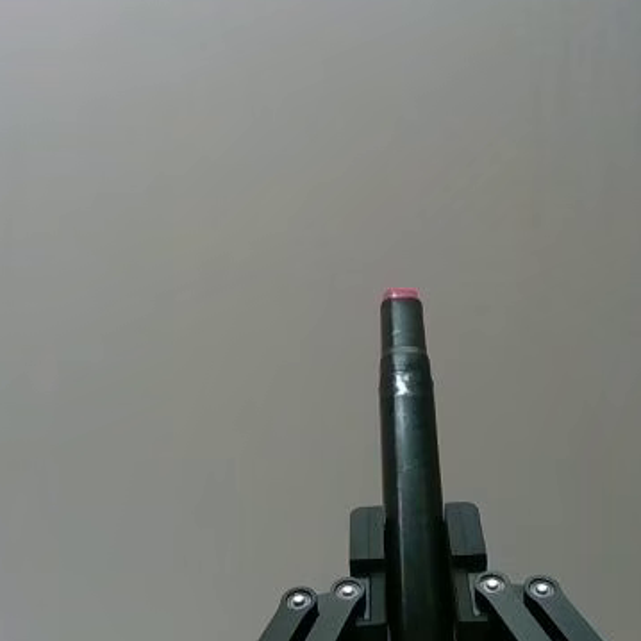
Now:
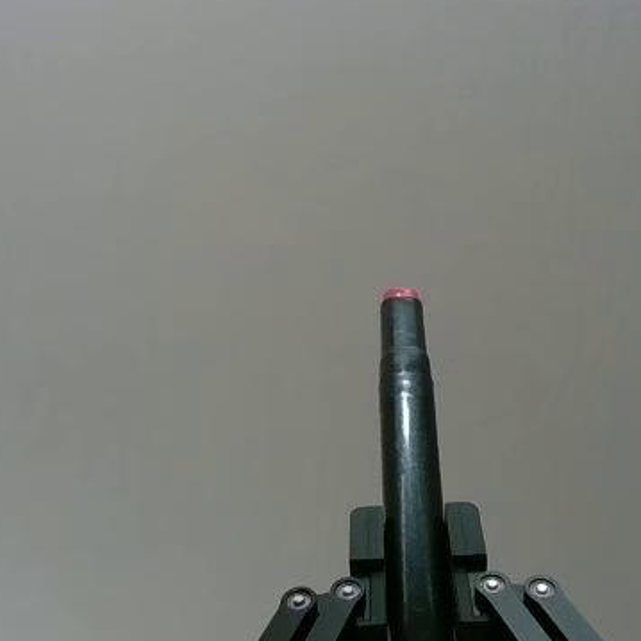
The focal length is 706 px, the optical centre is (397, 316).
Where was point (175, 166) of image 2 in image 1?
[98, 272]
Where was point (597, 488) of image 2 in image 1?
[518, 560]
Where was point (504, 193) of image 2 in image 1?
[409, 285]
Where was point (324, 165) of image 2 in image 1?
[239, 265]
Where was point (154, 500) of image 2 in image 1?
[103, 600]
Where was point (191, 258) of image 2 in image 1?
[121, 360]
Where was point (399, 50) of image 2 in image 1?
[300, 154]
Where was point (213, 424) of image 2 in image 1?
[154, 521]
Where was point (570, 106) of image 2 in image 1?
[461, 201]
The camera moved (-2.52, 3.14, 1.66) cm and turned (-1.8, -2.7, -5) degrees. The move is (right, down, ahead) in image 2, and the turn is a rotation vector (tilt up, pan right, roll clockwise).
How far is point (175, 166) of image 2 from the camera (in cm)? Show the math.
Same point in image 1: (98, 272)
Lens distortion: small
With the camera's turn undone = (98, 272) rotated by (1.8, 2.7, 5) degrees = (141, 227)
Disparity in y = 227 - 166 = 61 px
Pixels from centre = 227 - 316 = -89 px
Depth = (focal length · move down - pixels from centre · move ahead) / disparity = (706 · 3.14 - (-89) · 1.66) / 61 = (2216.84 - (-147.74)) / 61 = 2364.58 / 61 = 38.8 cm
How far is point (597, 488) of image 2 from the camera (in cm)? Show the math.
Same point in image 1: (518, 560)
Lens distortion: small
With the camera's turn undone = (518, 560) rotated by (1.8, 2.7, 5) degrees = (530, 548)
Disparity in x = 530 - 597 = -67 px
Pixels from centre = 530 - 397 = 133 px
Depth = (focal length · move right - pixels from centre · move ahead) / disparity = (706 · (-2.52) - 133 · 1.66) / (-67) = (-1779.12 - 220.78) / (-67) = -1999.9 / (-67) = 29.8 cm
